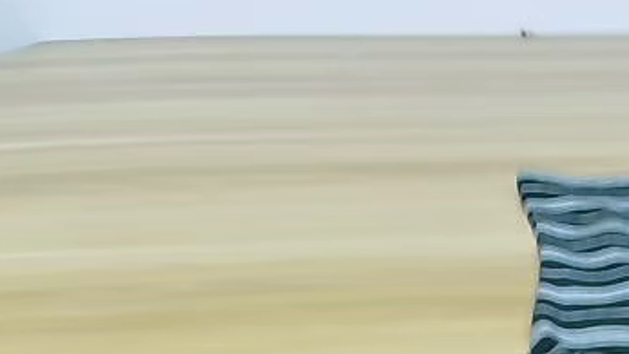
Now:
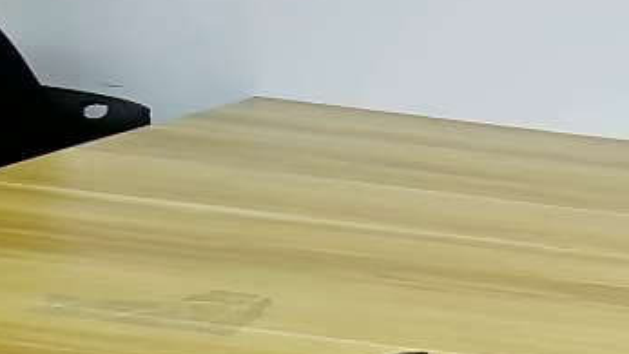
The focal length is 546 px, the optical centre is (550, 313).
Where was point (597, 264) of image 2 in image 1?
[413, 145]
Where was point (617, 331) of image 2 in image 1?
[418, 202]
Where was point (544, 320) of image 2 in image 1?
[331, 203]
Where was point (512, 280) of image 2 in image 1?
[302, 171]
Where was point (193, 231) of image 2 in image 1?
out of view
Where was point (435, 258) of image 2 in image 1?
[211, 161]
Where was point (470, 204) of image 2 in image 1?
[273, 107]
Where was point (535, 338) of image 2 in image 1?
[314, 221]
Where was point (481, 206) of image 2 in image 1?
[286, 108]
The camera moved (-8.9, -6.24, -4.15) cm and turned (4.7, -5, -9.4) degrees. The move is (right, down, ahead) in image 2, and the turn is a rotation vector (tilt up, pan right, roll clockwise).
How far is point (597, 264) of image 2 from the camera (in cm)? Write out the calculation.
Same point in image 1: (413, 145)
Lens distortion: small
Corrected for the turn = (413, 145) rotated by (-4.7, 5, 9.4) degrees = (489, 180)
Shift in x = 489 - 597 = -108 px
Pixels from centre = 489 - 550 = -61 px
Depth = (focal length * move right - pixels from centre * move ahead) / shift = (546 * (-8.9) - (-61) * (-4.15)) / (-108) = (-4859.4 - 253.15) / (-108) = -5112.55 / (-108) = 47.3 cm
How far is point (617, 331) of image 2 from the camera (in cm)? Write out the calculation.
Same point in image 1: (418, 202)
Lens distortion: small
Corrected for the turn = (418, 202) rotated by (-4.7, 5, 9.4) degrees = (484, 234)
Shift in x = 484 - 617 = -133 px
Pixels from centre = 484 - 550 = -66 px
Depth = (focal length * move right - pixels from centre * move ahead) / shift = (546 * (-8.9) - (-66) * (-4.15)) / (-133) = (-4859.4 - 273.9) / (-133) = -5133.3 / (-133) = 38.6 cm
